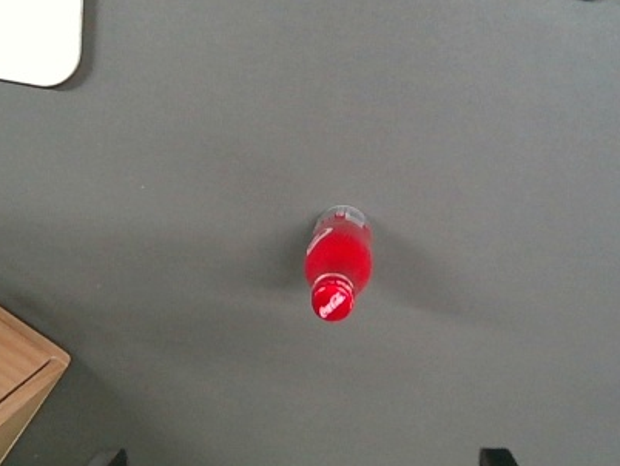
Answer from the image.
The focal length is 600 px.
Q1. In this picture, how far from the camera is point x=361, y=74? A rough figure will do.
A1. Around 52 centimeters.

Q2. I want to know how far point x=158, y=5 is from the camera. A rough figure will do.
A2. Estimated at 52 centimeters.

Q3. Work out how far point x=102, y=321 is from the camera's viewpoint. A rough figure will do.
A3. Around 60 centimeters.

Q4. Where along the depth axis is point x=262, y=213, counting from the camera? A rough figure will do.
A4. Depth: 56 centimeters.

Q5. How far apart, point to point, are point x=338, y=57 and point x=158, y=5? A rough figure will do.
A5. Close to 16 centimeters.

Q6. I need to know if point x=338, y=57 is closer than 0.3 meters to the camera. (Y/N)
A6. N

